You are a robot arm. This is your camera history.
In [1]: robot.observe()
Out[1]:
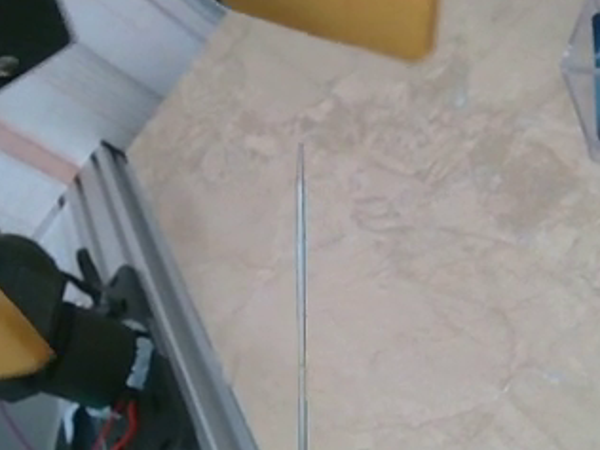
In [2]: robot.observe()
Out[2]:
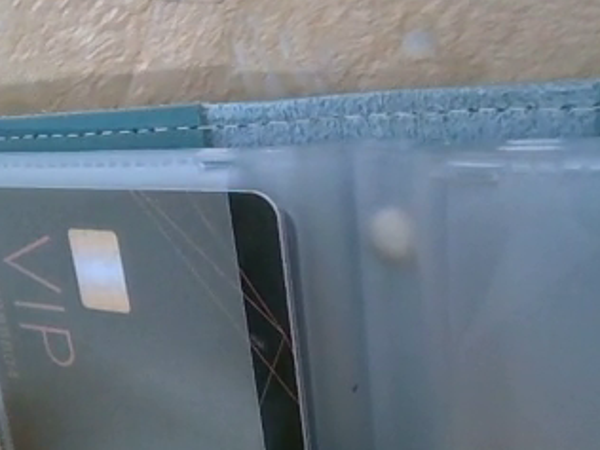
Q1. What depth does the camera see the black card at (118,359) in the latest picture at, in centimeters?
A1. about 10.3 centimeters

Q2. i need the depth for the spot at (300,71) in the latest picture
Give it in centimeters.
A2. about 8.5 centimeters

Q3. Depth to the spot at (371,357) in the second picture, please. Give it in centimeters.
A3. about 9.2 centimeters

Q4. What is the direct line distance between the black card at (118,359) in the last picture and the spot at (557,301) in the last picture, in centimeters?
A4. about 5.9 centimeters

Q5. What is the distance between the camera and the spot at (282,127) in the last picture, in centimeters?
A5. about 8.9 centimeters

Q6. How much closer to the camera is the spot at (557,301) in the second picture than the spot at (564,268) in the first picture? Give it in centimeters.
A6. 24.1 centimeters

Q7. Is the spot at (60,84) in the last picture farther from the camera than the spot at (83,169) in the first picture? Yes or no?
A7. no

